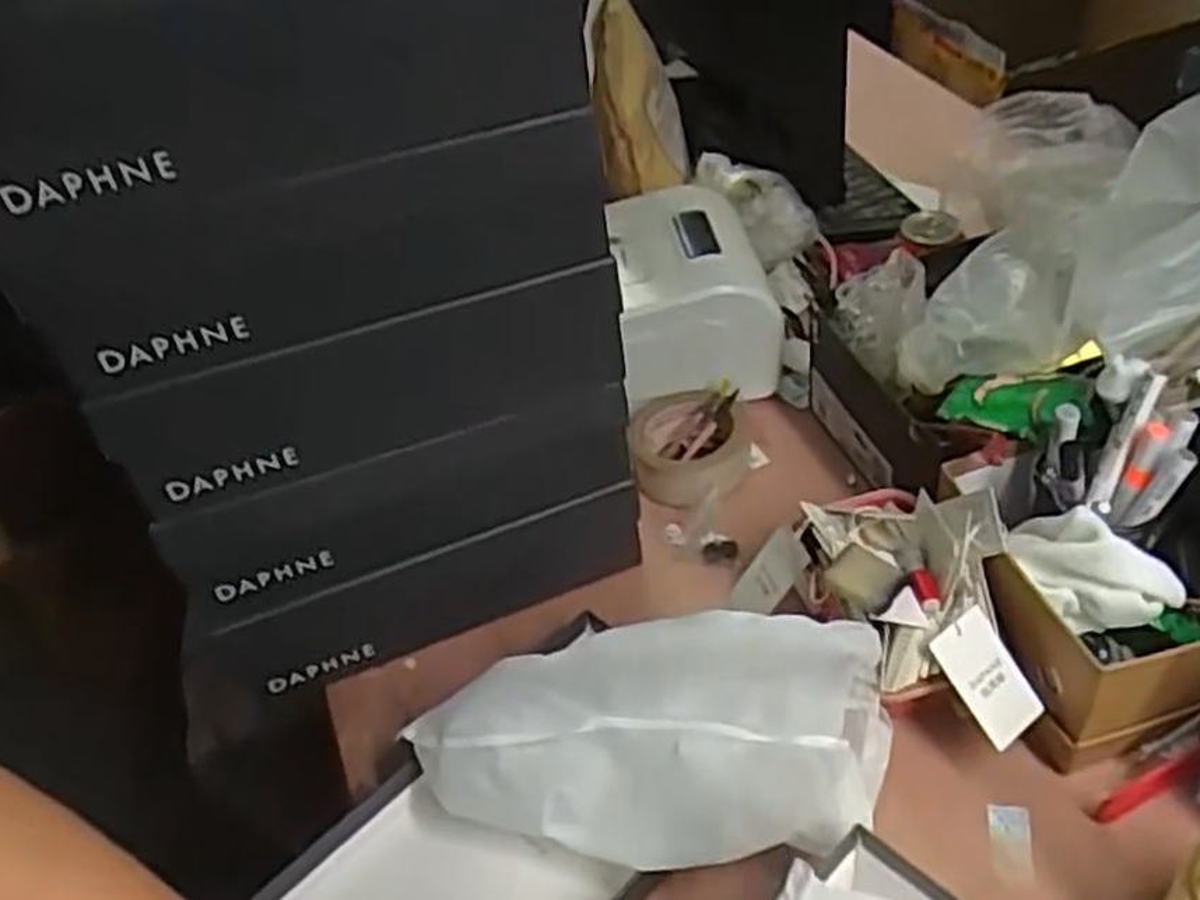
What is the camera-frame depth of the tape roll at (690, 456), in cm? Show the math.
Edges: (627, 444), (753, 444)
True size across the view ≈ 10.4 cm
Size in pixels = 753 − 627 = 126 px
Focal length ≈ 1040 px
Distance from the camera = focal length × true size ÷ size in pixels = 1040 × 10.4 ÷ 126 = 85.8 cm
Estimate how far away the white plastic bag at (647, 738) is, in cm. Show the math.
Edges: (422, 772), (891, 722)
True size across the view ≈ 27.6 cm
Size in pixels = √((891 − 422)² + (772 − 722)²) = 472 px
Distance from the camera = focal length × true size ÷ size in pixels = 1040 × 27.6 ÷ 472 = 60.8 cm
